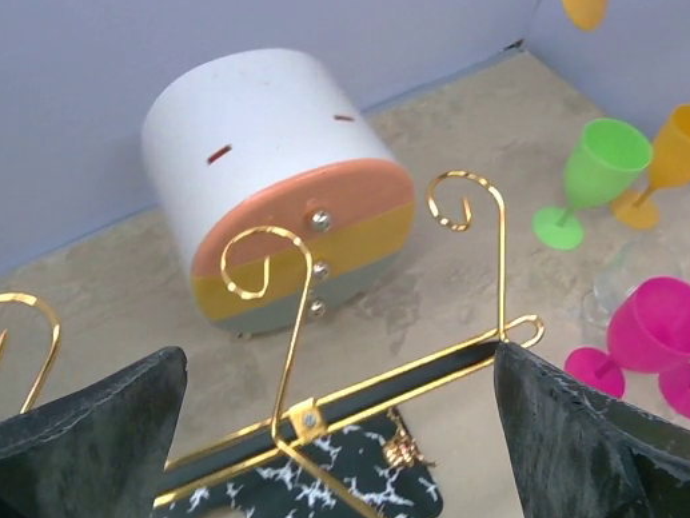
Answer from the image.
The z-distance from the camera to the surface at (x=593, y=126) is 60.6 cm.
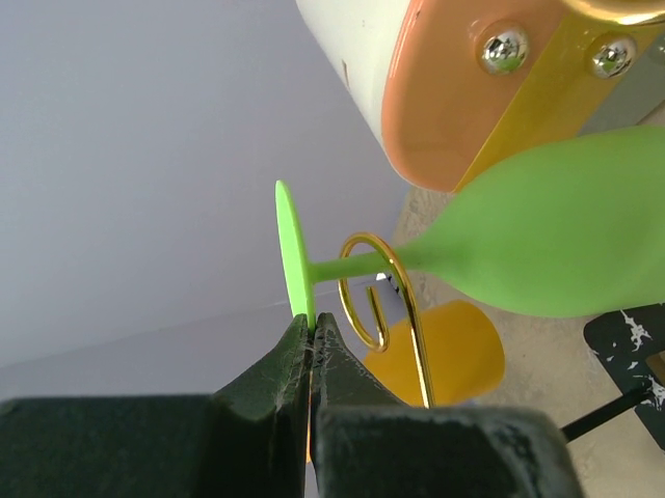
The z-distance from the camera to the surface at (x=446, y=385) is 30.2 cm.
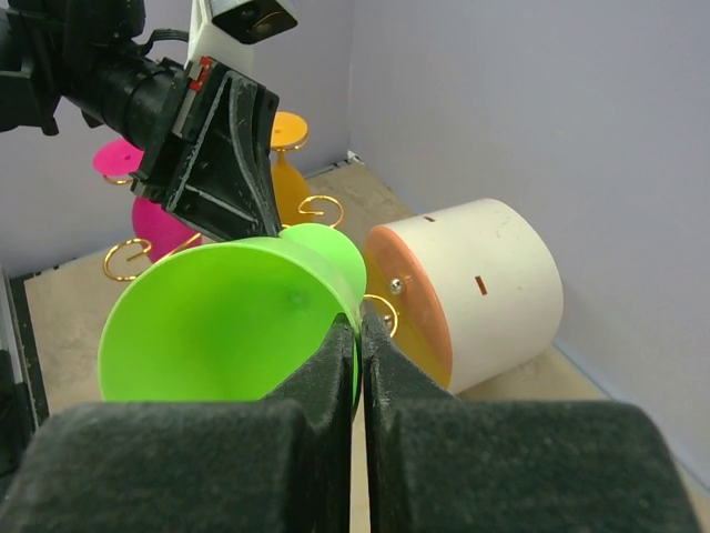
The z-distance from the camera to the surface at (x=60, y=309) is 72.5 cm.
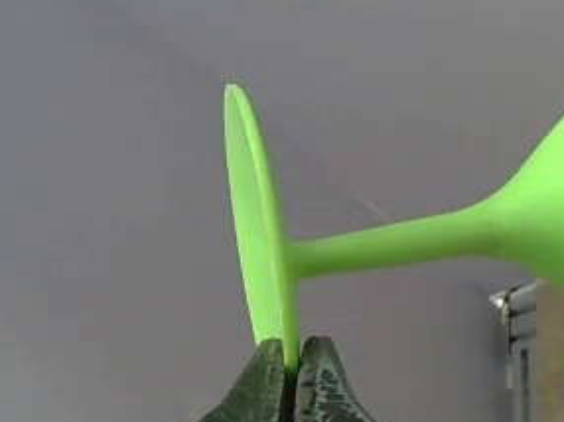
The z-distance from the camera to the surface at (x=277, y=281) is 14.6 cm.
